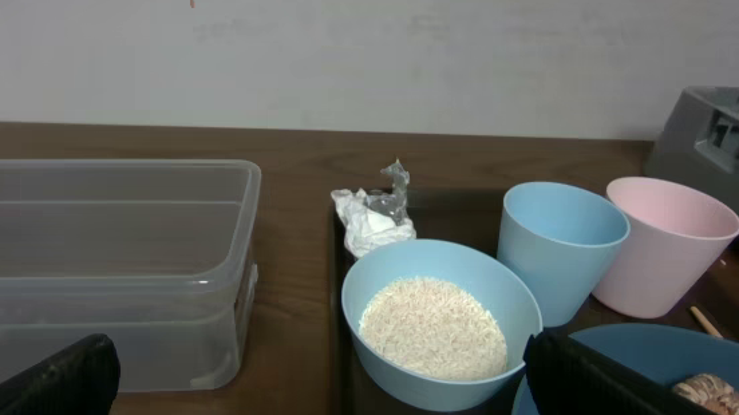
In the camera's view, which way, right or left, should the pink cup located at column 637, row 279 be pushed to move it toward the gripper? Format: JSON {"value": "left"}
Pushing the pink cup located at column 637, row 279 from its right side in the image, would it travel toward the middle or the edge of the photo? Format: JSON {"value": "the middle"}
